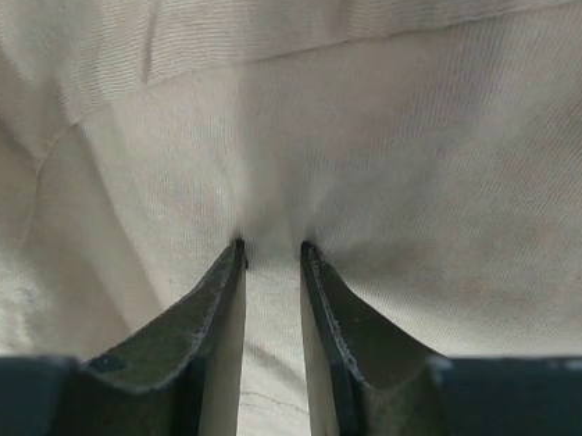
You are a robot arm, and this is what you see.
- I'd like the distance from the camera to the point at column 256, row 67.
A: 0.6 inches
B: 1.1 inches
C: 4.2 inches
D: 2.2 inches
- C
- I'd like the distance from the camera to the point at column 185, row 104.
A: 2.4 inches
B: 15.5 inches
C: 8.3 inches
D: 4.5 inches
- D
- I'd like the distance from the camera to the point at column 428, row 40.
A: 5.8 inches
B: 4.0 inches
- B
